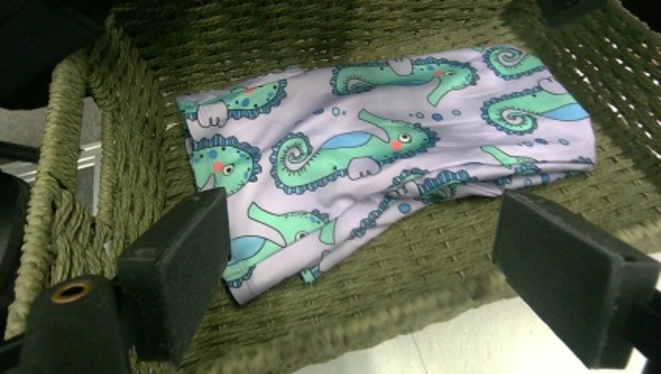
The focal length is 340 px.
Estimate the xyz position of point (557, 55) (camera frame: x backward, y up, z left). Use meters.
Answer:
(-0.321, 0.125, -0.217)

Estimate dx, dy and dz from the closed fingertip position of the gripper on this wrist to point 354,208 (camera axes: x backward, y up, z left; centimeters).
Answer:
(-11.7, -0.8, -0.8)

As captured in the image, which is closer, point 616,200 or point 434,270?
point 434,270

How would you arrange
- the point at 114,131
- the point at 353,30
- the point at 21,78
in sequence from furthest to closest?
the point at 353,30
the point at 114,131
the point at 21,78

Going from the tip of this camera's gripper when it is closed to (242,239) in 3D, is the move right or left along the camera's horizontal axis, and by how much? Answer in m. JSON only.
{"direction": "left", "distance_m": 0.064}

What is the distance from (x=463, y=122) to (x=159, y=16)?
0.246m

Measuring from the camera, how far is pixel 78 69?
18.0 centimetres

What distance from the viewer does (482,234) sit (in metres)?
0.236

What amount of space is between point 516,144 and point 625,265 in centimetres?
19.4

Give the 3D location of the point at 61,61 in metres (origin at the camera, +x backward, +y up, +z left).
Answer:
(-0.173, 0.064, 0.138)

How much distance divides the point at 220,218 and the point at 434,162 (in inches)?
6.32

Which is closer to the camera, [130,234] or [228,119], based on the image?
[130,234]

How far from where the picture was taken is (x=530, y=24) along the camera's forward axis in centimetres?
34.1

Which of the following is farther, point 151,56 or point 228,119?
point 151,56

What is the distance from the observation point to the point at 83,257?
0.471 ft

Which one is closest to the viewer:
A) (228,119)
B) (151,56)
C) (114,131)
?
(114,131)

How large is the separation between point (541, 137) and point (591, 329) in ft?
0.699

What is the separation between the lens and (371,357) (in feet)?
0.666

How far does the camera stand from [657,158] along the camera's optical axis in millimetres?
260

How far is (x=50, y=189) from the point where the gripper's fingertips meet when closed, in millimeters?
123

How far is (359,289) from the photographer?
0.221 m

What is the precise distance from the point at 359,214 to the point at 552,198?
0.146 meters

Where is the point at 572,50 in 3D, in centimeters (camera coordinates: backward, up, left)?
(-30.7, 12.4, -22.2)

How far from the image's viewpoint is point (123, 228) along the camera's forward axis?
18.3cm

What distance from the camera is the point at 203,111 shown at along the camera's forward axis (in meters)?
0.227

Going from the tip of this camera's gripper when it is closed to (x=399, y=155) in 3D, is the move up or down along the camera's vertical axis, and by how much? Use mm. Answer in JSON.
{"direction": "up", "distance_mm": 28}

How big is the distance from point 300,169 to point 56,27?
148 millimetres
